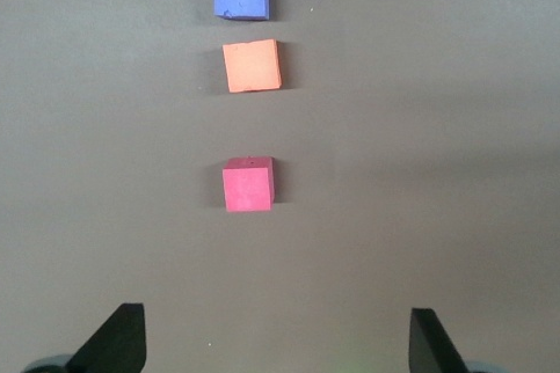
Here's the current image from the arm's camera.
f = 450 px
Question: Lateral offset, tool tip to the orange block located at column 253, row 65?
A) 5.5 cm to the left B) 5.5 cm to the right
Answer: A

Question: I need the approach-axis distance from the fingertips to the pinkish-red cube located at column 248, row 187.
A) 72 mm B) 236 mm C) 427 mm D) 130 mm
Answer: C

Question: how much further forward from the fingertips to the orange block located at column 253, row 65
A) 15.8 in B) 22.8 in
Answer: A

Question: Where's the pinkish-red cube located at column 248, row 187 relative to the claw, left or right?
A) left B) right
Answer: A

